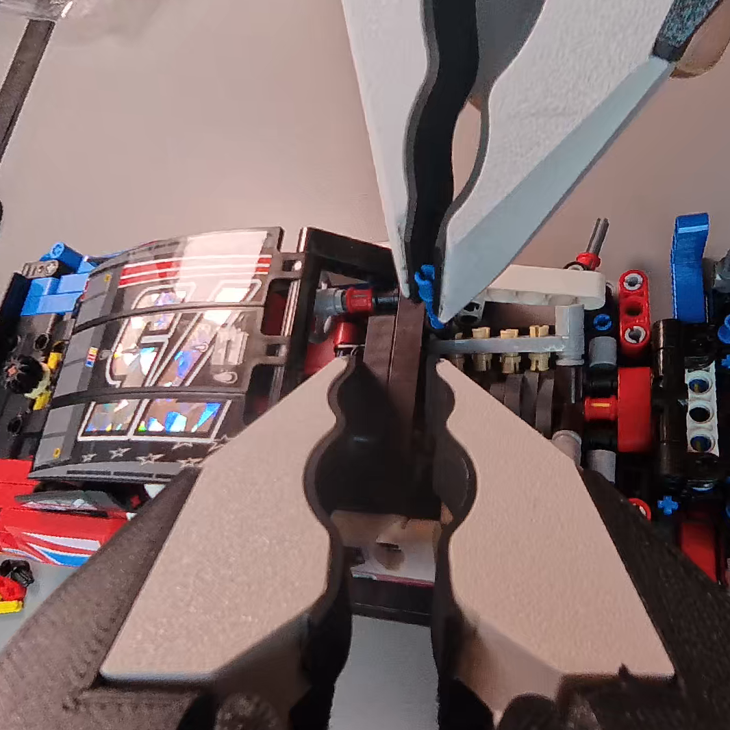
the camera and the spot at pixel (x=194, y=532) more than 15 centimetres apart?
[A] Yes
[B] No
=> B
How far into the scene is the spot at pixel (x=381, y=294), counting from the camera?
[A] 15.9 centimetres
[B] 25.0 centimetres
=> A
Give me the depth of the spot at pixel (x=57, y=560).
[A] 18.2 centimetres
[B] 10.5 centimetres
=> A
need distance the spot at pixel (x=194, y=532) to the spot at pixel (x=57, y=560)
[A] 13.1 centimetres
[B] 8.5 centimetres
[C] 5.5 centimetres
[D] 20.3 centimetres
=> A
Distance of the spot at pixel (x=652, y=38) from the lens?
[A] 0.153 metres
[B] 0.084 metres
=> B
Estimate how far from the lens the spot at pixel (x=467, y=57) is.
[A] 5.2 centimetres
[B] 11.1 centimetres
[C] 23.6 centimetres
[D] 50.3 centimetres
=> B
